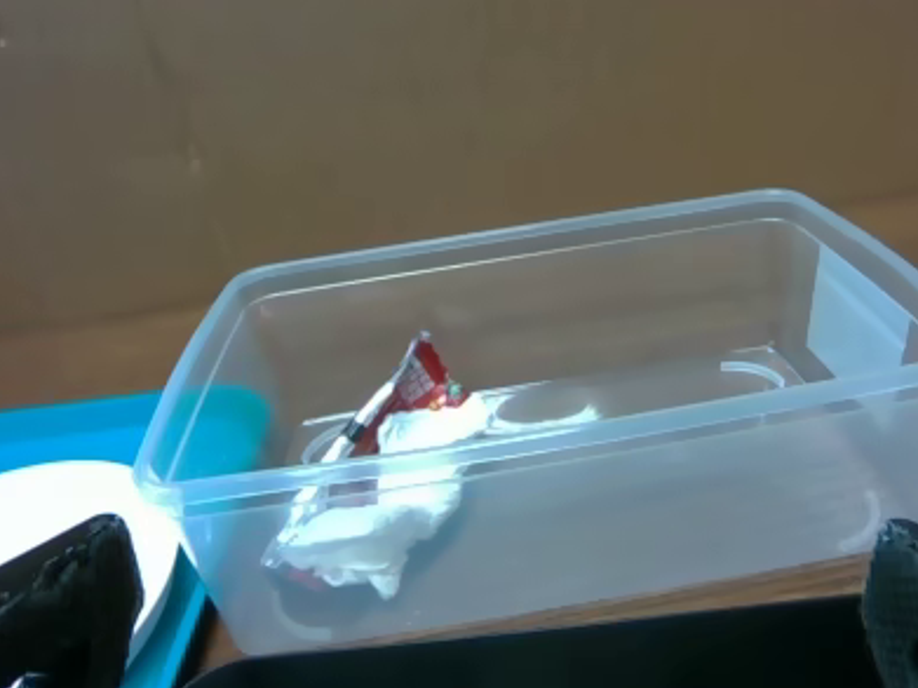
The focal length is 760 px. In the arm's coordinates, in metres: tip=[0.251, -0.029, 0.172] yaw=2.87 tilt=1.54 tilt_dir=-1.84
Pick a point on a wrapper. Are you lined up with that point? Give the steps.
Wrapper: pixel (400, 400)
Going straight down, the gripper lands: below the image
Offset right in the image ≈ -0.067 m
Offset up in the image ≈ 0.241 m
Image right, in the arm's axes = (cos(yaw), sin(yaw)) = (cos(2.87), sin(2.87)) = (-0.963, 0.268)
Image up, in the arm's axes = (-sin(yaw), cos(yaw)) = (-0.268, -0.963)
Move = offset right × image right + offset up × image up = -0.067 × (-0.963, 0.268) + 0.241 × (-0.268, -0.963) = (0.000, -0.250) m
New position = tip + move = (0.251, -0.029) + (0.000, -0.250) = (0.251, -0.279) m
Distance to move = √(0.000² + (-0.250)²) = 0.250 m
Lined up (within 0.02 m)? 0.250 ≥ 0.02, so no
